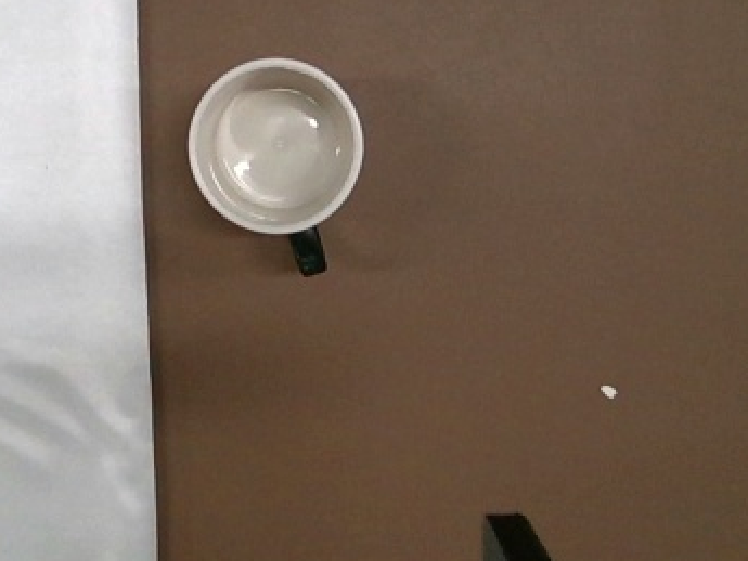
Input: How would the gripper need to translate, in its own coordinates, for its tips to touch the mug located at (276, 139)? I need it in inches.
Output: 0.1 right, 2.8 up, 14.8 forward
